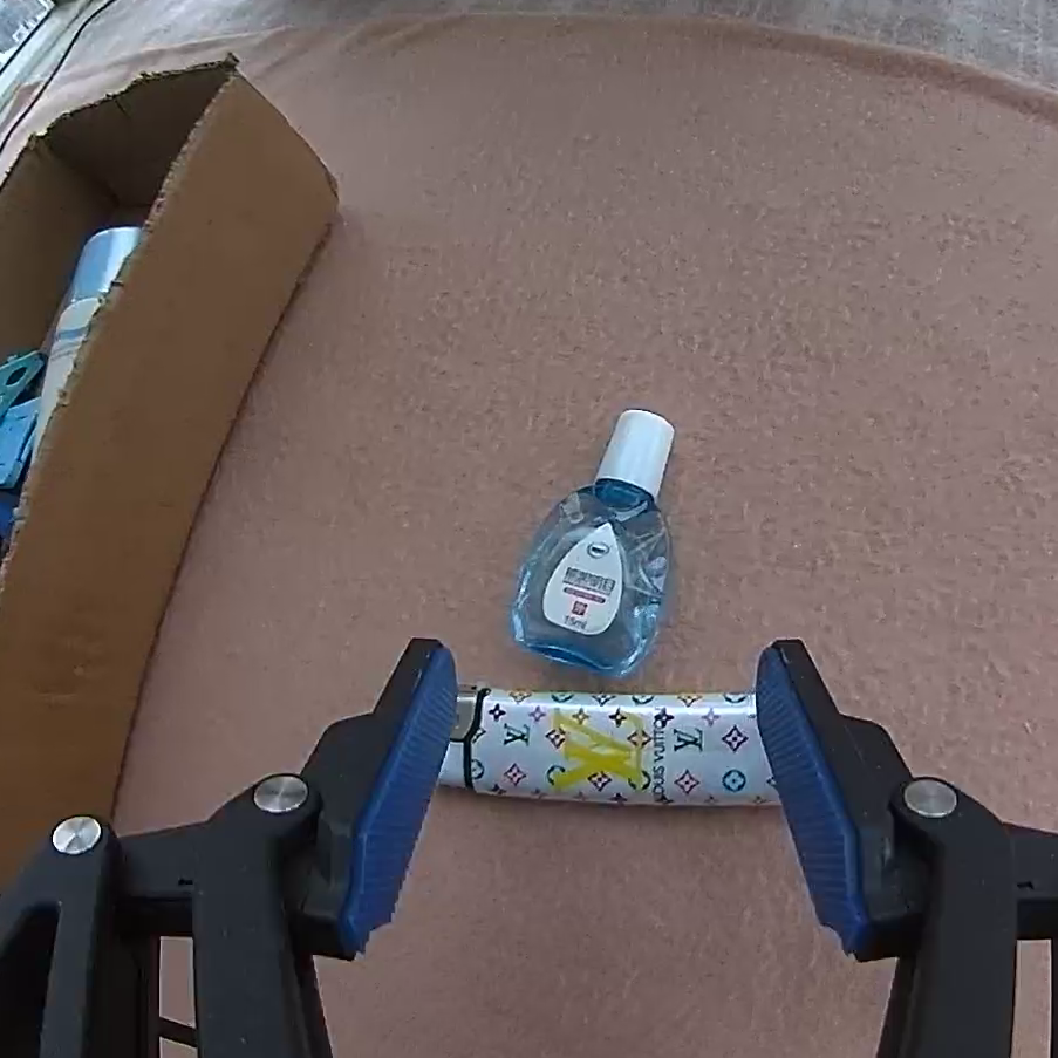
How wide must the gripper open to fit around the small blue spray bottle at x=589, y=589? Roughly is fine. 3 cm
How far into the scene is the cardboard box at x=186, y=156, counting from the camera? Roughly is fine. 15 cm
Distance from the small blue spray bottle at x=589, y=589 to the cardboard box at x=186, y=156? Roughly is fine. 15 cm
How long do you think the small blue spray bottle at x=589, y=589 is? Roughly is fine. 5 cm
